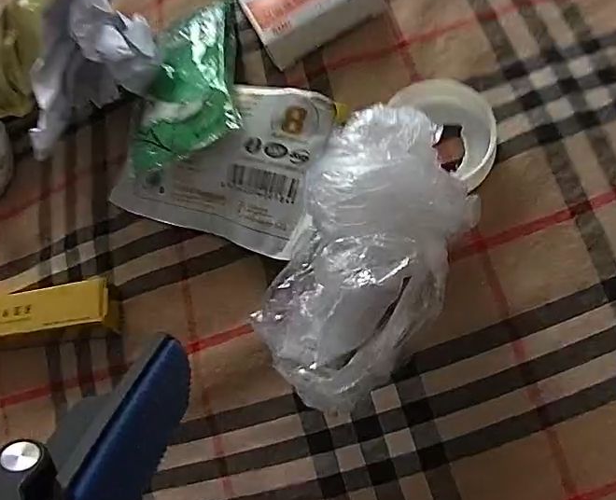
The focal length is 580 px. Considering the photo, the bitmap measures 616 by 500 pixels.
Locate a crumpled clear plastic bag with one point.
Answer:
(364, 234)

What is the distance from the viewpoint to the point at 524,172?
0.579ft

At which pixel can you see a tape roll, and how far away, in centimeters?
[460,116], 18.8 centimeters

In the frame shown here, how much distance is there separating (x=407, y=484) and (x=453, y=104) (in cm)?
12.6

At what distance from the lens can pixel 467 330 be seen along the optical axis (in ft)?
0.551

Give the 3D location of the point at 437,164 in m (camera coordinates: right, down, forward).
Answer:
(0.034, -0.023, 0.149)

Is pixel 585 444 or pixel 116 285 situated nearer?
pixel 585 444

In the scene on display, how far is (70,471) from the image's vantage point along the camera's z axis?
0.079 metres

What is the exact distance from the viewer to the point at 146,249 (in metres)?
0.214

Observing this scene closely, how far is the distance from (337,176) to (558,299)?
77mm

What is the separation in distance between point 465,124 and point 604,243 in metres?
0.062

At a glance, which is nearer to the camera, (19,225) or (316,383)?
(316,383)

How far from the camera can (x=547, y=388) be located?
155mm

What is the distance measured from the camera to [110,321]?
0.202 m

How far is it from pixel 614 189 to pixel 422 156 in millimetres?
70

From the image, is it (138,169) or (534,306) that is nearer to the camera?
(534,306)

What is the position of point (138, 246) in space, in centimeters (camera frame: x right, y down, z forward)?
(-6.6, 0.0, 21.5)

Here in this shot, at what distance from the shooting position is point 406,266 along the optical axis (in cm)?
13.9

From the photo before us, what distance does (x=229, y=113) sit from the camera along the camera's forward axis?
18.6 centimetres
